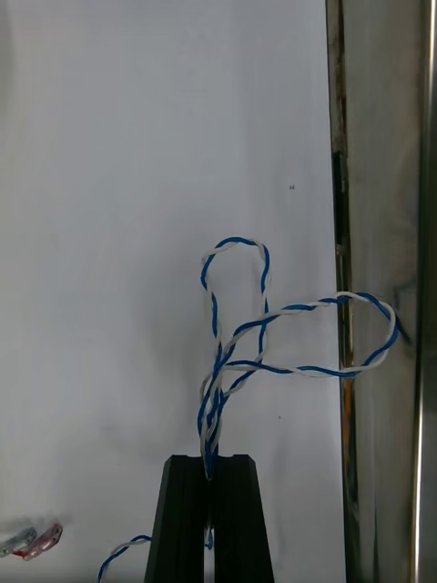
the surface at (360, 566) z distance from camera: 13.8 centimetres
the surface at (309, 558) camera range: 14.6 centimetres
3D dist the surface at (350, 567) to the surface at (326, 560): 0.9 centimetres
3D distance between the surface at (309, 558) and the surface at (115, 164): 16.9 centimetres
